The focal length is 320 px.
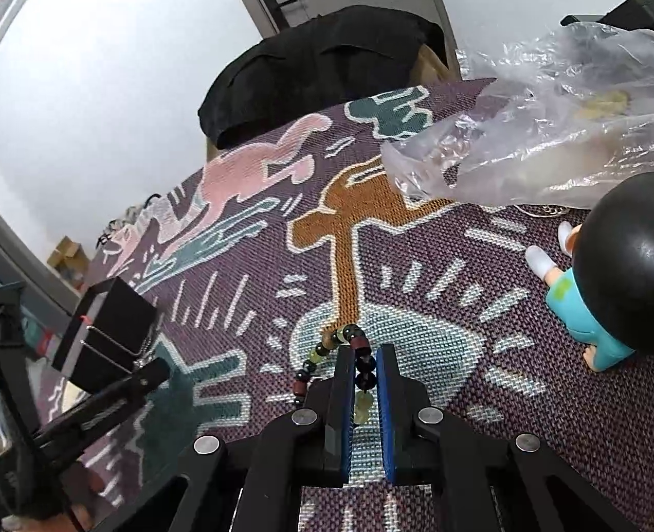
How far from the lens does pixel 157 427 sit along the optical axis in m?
0.198

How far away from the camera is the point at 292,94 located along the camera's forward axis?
1.809 ft

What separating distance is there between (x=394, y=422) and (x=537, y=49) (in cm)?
30.6

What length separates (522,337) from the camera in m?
0.131

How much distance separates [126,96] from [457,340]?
1.971 m

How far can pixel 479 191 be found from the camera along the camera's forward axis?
0.146 meters

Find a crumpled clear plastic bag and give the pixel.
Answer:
(589, 126)

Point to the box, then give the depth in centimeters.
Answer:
(105, 337), 24.0 centimeters

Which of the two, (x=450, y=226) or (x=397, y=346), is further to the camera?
(x=450, y=226)

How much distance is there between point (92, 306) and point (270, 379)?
0.287 metres

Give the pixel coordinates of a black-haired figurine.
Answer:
(636, 281)

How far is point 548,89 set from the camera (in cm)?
15.6

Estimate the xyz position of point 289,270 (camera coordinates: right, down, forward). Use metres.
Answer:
(-0.029, 0.003, 0.244)

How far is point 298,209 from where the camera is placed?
0.970ft

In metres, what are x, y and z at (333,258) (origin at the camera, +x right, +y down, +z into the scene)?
(0.005, -0.005, 0.230)

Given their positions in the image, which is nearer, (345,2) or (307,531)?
(307,531)

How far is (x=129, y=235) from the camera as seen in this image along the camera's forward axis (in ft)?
1.625

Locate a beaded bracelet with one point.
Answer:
(326, 348)

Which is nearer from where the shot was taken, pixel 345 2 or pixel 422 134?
pixel 422 134

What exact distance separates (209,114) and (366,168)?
456 millimetres

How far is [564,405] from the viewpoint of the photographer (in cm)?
10.0
